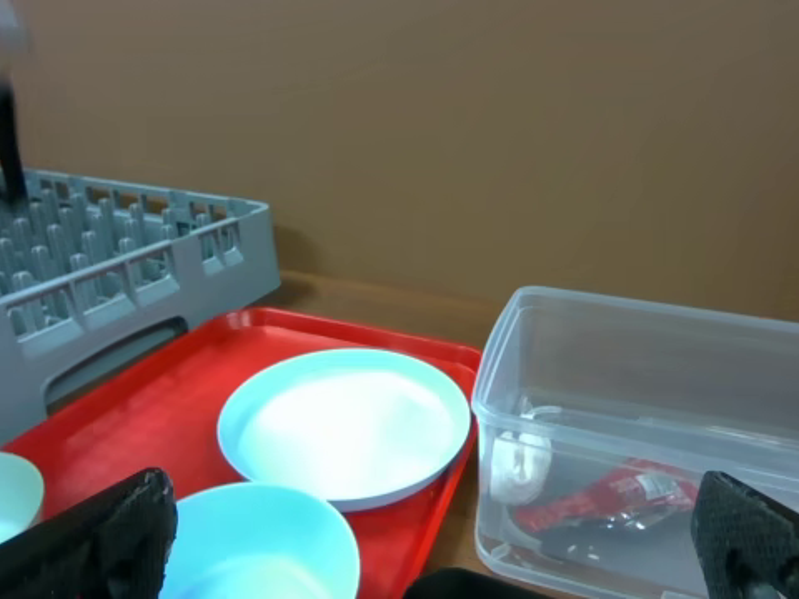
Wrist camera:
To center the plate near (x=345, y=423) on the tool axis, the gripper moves 0.070 meters to the left and 0.189 meters down.
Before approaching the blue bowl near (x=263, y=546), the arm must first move 0.094 meters to the left and 0.175 meters down.
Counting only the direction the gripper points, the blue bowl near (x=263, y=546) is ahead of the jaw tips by 0.138 meters.
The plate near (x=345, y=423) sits 0.334 meters from the gripper's fingertips.
